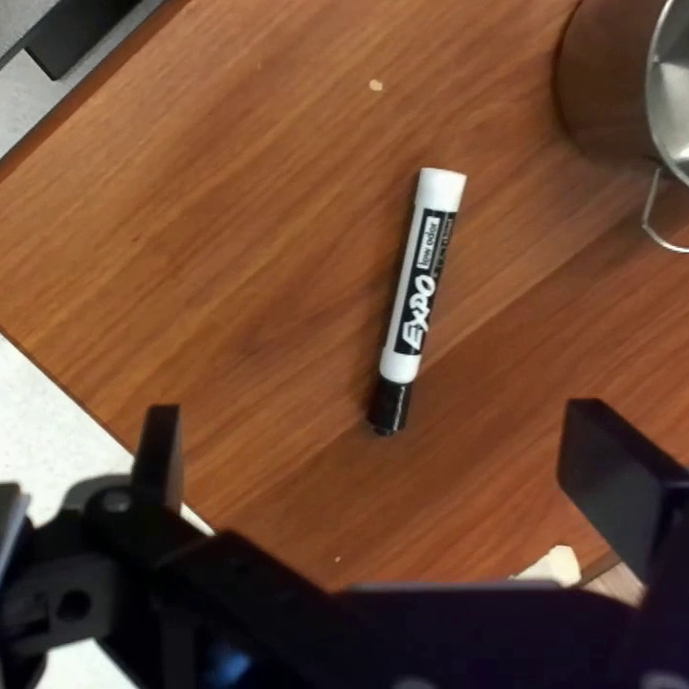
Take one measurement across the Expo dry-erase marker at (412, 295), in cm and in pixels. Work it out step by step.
True size ≈ 12.4 cm
Edge pixels: (378, 434), (444, 169)
Size in the image = √((444 − 378)² + (434 − 169)²) = 273 px
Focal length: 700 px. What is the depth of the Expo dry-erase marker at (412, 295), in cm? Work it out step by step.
Distance = focal length × true size / size in the image = 700 × 12.4 / 273 = 31.8 cm
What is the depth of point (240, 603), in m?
0.08
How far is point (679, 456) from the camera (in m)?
0.36
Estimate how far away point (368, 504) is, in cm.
35.8
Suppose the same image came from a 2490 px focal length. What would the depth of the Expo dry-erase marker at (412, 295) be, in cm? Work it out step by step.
Distance = focal length × true size / size in the image = 2490 × 12.4 / 273 = 113.1 cm
